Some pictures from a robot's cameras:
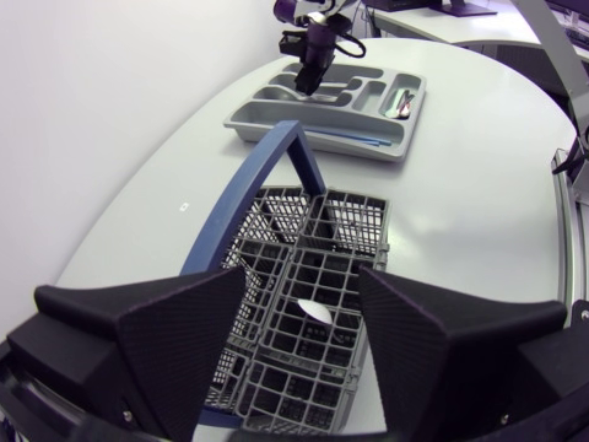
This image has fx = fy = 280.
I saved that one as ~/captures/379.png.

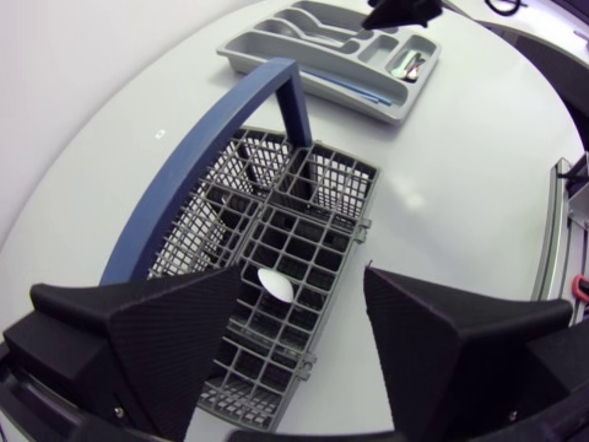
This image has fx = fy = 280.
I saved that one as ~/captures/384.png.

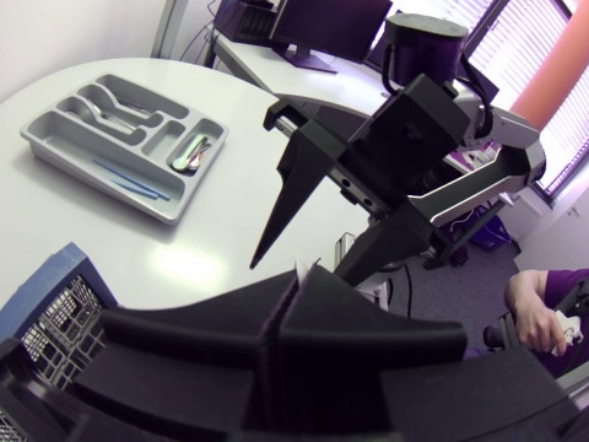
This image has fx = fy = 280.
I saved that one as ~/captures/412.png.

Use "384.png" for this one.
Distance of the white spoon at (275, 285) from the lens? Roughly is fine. 16 cm
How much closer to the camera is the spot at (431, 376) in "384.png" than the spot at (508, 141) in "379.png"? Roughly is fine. 33 cm
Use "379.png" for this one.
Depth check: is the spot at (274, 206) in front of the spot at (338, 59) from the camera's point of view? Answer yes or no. yes
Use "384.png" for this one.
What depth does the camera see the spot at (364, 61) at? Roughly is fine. 42 cm
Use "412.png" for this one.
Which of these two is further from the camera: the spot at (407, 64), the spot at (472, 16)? the spot at (472, 16)
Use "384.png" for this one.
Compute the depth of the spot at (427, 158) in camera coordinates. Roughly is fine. 35 cm
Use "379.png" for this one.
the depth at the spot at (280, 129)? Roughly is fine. 19 cm
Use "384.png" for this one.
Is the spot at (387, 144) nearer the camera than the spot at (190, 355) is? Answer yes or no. no
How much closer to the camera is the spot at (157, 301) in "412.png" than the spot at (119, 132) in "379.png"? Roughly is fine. 25 cm
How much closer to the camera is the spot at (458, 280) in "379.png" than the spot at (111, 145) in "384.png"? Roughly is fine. 15 cm
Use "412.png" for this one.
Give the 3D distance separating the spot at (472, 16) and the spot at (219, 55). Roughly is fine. 215 cm
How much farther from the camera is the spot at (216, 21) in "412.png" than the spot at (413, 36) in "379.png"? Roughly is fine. 18 cm
